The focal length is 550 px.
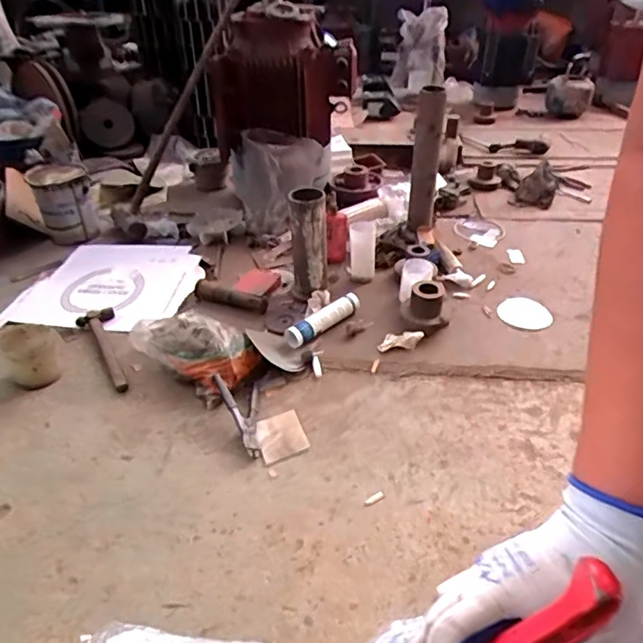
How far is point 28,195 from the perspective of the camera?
7.049 ft

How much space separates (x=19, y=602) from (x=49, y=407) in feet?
1.59

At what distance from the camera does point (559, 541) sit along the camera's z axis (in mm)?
354

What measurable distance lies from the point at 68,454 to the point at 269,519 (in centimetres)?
47.4

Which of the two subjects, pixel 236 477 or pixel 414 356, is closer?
pixel 236 477

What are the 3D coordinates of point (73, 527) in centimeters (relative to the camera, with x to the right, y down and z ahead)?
(-44.6, 37.0, 99.5)

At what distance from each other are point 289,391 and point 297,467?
224 millimetres

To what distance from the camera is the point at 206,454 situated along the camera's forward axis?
113.5 centimetres

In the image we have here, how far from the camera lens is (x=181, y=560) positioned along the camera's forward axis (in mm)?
924

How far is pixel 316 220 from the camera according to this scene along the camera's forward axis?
1427 mm

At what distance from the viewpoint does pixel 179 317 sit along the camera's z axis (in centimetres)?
131.2

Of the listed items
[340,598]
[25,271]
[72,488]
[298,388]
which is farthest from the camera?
[25,271]

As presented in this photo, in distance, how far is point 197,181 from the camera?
2.54m

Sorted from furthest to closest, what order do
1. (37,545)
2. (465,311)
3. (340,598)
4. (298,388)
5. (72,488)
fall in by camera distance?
(465,311) → (298,388) → (72,488) → (37,545) → (340,598)

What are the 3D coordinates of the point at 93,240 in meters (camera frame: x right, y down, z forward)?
(-0.888, -0.314, 2.156)

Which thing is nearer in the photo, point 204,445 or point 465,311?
point 204,445

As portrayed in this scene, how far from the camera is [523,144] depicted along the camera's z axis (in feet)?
8.64

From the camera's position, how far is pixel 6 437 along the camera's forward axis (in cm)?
120.0

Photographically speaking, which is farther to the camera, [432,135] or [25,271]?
[25,271]

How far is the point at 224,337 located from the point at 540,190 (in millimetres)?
1419

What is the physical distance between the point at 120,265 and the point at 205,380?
767 millimetres

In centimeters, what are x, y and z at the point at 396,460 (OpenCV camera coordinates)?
(14.8, 27.4, 109.4)

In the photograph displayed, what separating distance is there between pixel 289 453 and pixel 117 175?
194.9 cm
